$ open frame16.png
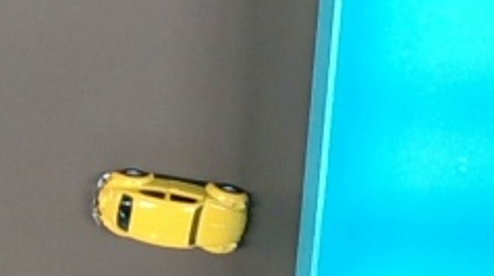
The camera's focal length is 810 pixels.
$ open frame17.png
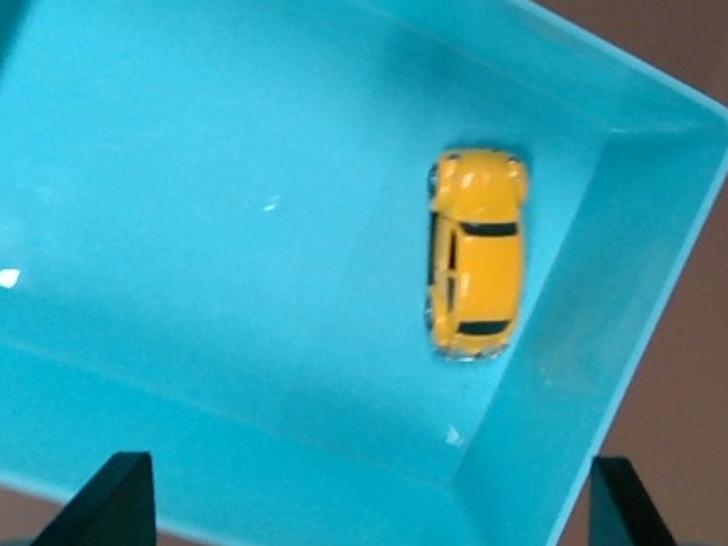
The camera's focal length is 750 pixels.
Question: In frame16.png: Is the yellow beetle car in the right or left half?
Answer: left

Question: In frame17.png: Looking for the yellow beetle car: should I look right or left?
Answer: right

